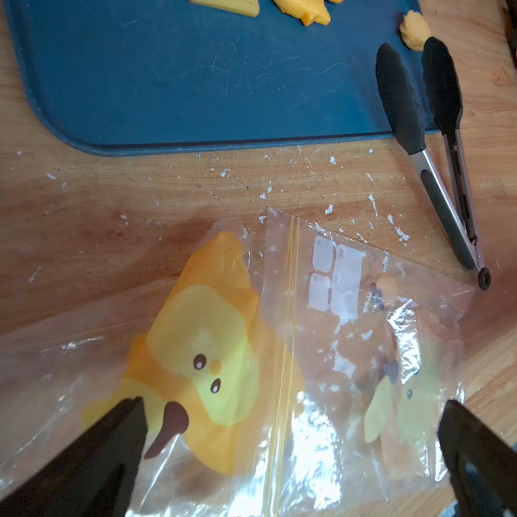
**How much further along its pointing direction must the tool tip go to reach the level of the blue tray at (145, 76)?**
It's 6.1 in.

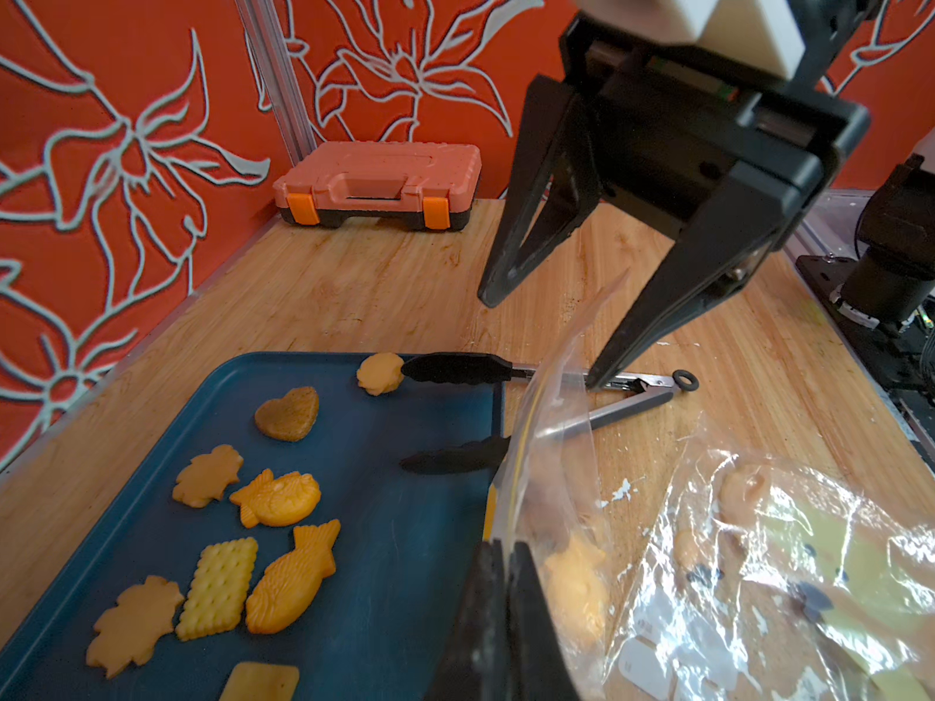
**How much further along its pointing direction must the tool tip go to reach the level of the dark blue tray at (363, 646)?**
It's 2.5 in.

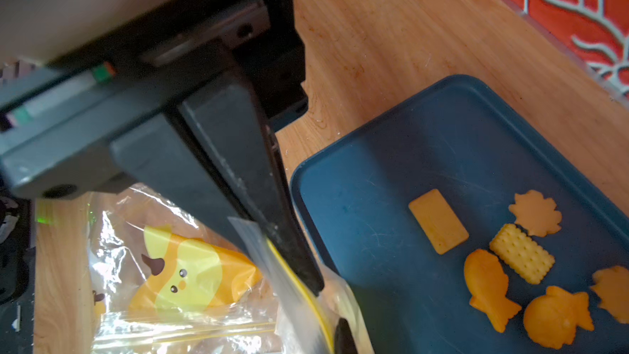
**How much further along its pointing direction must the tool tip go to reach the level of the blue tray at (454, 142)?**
It's 8.5 in.

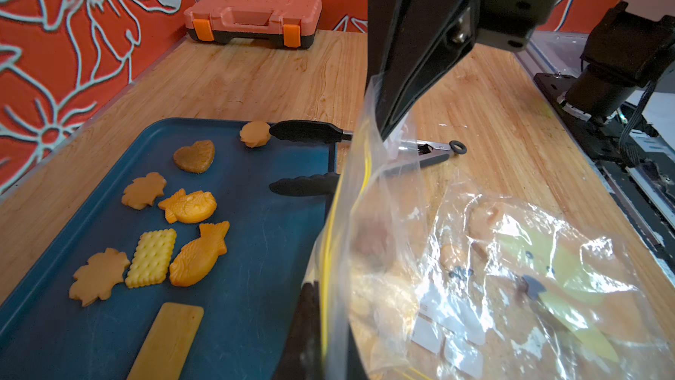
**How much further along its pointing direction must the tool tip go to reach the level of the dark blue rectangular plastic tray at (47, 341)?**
It's 2.1 in.

